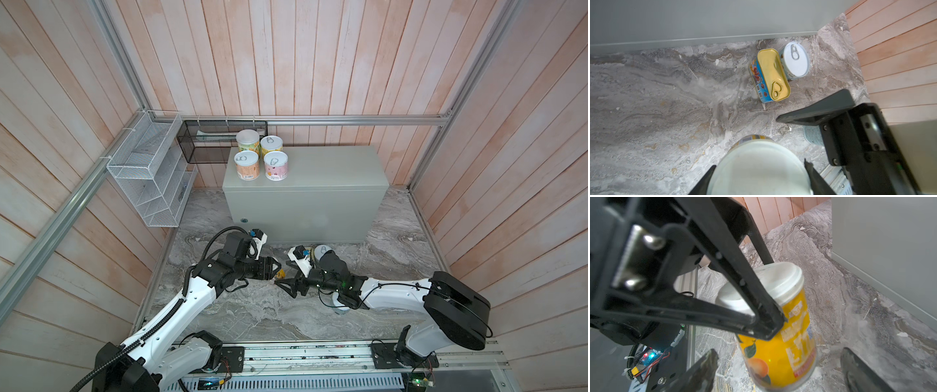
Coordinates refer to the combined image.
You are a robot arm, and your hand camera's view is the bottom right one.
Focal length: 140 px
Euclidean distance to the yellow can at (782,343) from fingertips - 16 millimetres.
